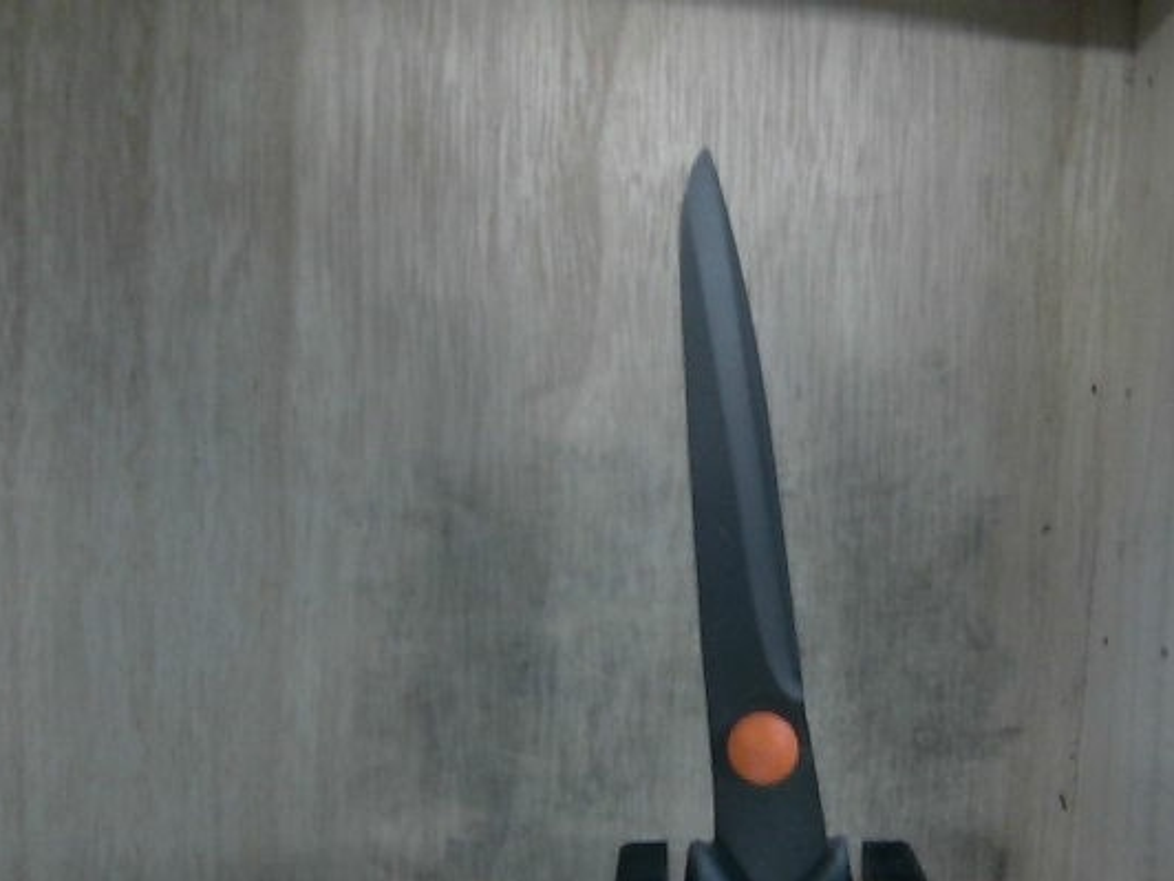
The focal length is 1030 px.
The estimated depth of the orange pivot near (760, 749) from the camera is 6in.
